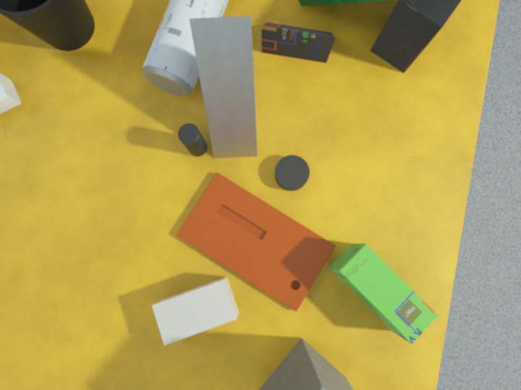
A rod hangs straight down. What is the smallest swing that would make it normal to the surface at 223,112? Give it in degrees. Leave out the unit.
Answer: 60
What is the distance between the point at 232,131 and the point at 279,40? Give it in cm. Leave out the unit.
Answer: 11
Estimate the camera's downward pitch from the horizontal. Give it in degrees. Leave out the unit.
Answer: 83
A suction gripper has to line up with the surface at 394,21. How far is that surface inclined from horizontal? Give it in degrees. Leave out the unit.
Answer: 90
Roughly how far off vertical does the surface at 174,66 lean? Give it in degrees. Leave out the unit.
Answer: 68
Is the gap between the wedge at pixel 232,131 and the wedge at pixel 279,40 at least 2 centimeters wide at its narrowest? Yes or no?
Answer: yes
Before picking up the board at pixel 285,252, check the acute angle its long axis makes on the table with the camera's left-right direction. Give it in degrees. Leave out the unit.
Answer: 32
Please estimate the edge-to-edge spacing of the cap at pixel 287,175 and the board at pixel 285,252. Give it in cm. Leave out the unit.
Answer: 2
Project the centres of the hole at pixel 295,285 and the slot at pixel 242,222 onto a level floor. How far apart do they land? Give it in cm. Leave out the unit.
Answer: 8
